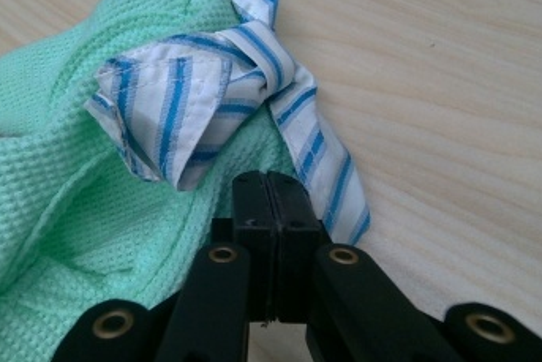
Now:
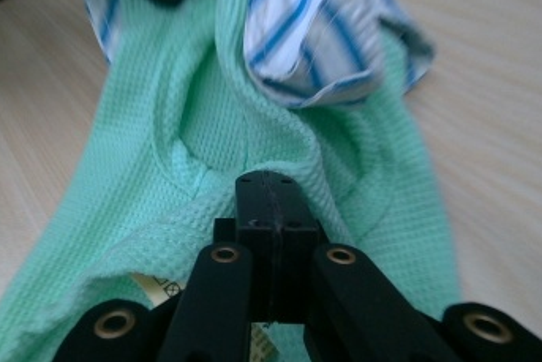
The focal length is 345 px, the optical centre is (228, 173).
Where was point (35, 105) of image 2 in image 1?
out of view
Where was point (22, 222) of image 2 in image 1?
out of view
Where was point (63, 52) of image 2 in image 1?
out of view
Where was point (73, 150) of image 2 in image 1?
out of view
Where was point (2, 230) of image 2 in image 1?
out of view
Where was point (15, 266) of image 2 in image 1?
out of view
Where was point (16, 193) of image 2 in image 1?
out of view
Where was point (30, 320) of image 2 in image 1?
out of view
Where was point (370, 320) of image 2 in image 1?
on the gripper
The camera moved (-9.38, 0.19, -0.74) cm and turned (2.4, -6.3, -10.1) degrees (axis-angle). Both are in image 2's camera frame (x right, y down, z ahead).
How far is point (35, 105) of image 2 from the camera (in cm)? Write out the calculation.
In image 1: out of view, so can't triangulate
Depth: about 18.6 cm
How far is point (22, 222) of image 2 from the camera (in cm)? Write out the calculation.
In image 1: out of view, so can't triangulate
Depth: about 15.1 cm
